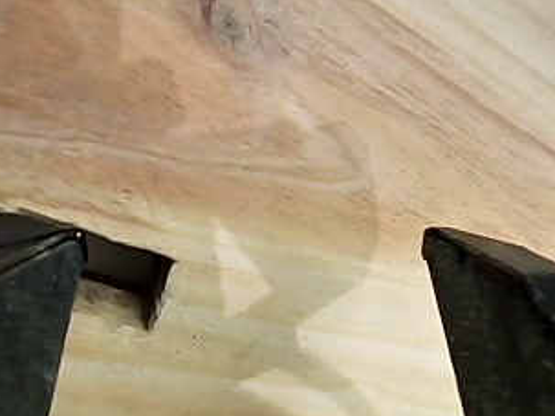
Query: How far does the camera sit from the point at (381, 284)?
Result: around 13.0 centimeters
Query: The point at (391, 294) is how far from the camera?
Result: around 13.1 centimeters
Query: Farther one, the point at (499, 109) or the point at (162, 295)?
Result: the point at (499, 109)
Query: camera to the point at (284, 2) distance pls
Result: around 11.9 centimeters
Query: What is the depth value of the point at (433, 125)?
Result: around 13.8 centimeters
